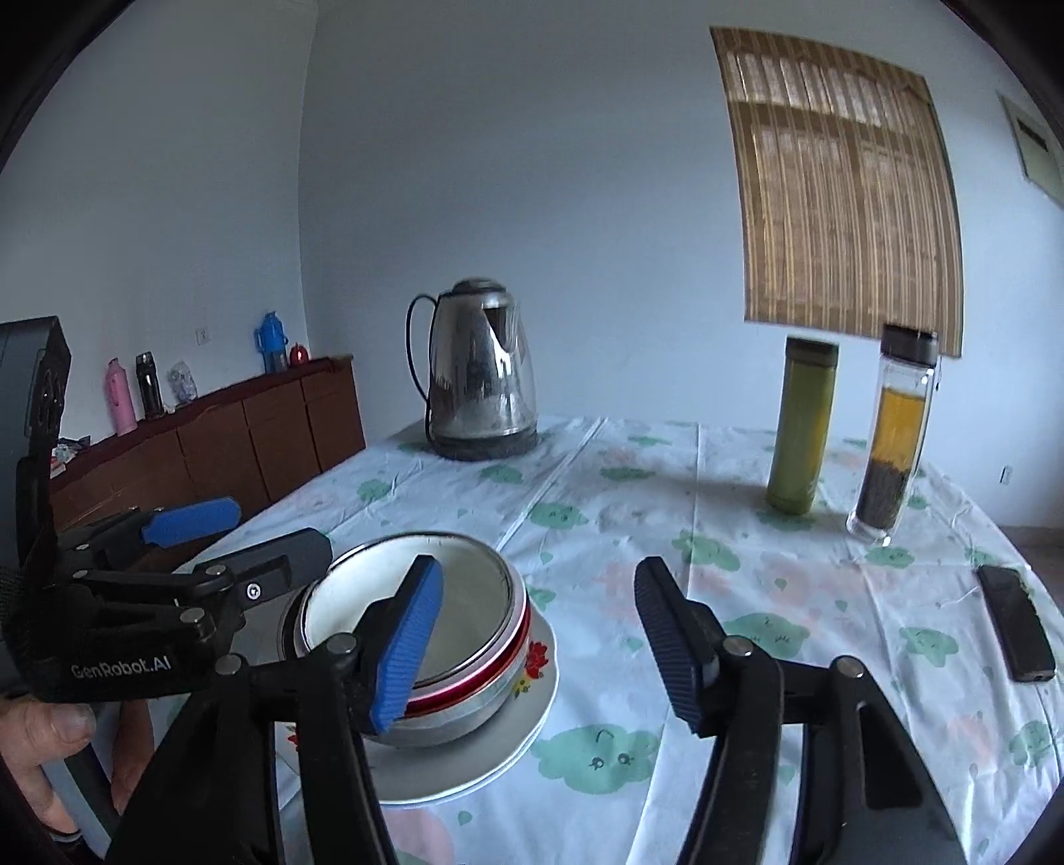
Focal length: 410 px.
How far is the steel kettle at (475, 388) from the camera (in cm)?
57.3
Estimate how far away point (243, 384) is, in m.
1.88
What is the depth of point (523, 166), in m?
1.51
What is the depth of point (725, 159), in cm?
122.2
